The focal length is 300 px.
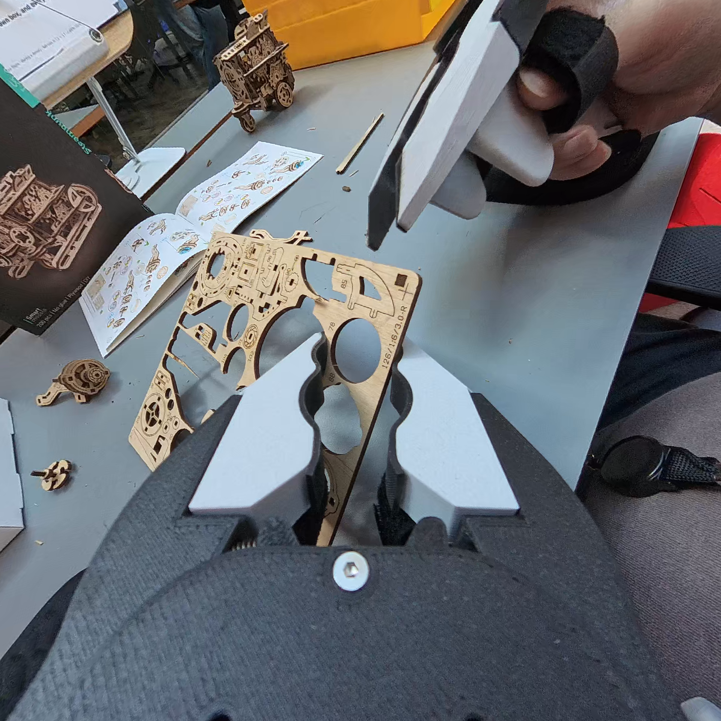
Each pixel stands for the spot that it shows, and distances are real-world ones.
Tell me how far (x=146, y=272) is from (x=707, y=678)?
442 millimetres

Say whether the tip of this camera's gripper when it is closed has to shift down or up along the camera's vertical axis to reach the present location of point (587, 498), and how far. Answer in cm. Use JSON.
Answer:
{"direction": "down", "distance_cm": 8.9}

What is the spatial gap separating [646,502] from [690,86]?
0.192m

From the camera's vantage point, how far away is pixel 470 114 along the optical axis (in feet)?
0.331

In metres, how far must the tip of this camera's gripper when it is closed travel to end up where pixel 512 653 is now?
0.126

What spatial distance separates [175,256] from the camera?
301mm

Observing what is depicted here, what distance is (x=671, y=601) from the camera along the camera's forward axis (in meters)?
0.115

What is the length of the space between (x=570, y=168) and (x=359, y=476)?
197 millimetres

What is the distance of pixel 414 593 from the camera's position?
4.7cm

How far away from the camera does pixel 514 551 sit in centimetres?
5.6

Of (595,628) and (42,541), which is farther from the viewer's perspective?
(42,541)

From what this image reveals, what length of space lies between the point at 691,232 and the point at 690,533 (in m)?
0.298

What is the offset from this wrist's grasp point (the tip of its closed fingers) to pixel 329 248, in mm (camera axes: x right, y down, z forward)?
(-25, -80, 102)

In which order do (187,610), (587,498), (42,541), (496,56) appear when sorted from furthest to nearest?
1. (42,541)
2. (587,498)
3. (496,56)
4. (187,610)

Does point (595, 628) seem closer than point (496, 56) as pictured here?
Yes

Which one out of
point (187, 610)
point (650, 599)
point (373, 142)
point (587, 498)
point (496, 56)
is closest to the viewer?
point (187, 610)

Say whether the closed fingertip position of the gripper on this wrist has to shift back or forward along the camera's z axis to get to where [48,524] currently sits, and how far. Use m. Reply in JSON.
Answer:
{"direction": "forward", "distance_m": 0.059}

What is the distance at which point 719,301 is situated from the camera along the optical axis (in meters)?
0.250

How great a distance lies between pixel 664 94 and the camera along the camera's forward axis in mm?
145

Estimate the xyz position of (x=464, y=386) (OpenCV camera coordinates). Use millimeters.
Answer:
(33, 8, 97)

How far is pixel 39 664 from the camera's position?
0.484 feet

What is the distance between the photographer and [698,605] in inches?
4.31

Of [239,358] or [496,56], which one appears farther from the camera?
[239,358]

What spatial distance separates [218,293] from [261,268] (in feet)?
0.138

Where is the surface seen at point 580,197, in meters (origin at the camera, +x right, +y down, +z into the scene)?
(0.139, -0.103, 0.191)

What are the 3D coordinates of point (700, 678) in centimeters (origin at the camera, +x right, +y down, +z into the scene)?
(11.5, 10.7, 10.2)

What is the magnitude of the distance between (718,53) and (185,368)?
341 mm
